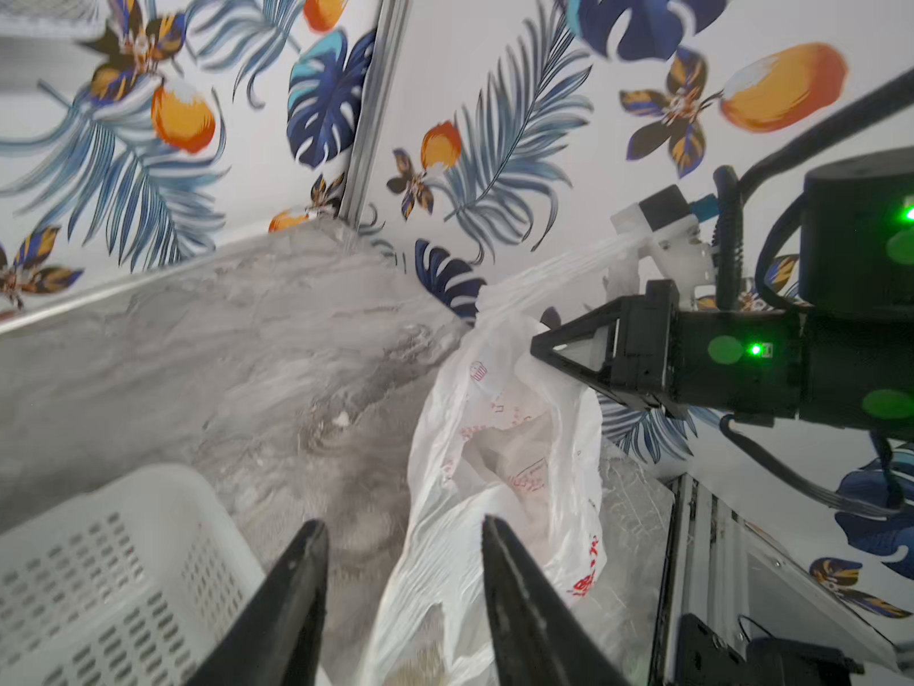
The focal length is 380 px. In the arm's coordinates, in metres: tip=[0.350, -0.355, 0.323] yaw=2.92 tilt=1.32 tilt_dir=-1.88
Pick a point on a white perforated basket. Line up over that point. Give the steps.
White perforated basket: pixel (112, 589)
Going straight down, the gripper lands: below the image
Offset right in the image: about -0.142 m
Offset up in the image: about 0.057 m
Image right, in the arm's axes = (cos(yaw), sin(yaw)) = (cos(2.92), sin(2.92)) = (-0.976, 0.220)
Image up, in the arm's axes = (-sin(yaw), cos(yaw)) = (-0.220, -0.976)
Move = offset right * image right + offset up * image up = -0.142 * (-0.976, 0.220) + 0.057 * (-0.220, -0.976) = (0.126, -0.087) m
New position = tip + move = (0.350, -0.355) + (0.126, -0.087) = (0.476, -0.442) m
Length of the move = sqrt(0.126^2 + (-0.087)^2) = 0.153 m
Already lined up (within 0.02 m)? 0.153 >= 0.02, so no
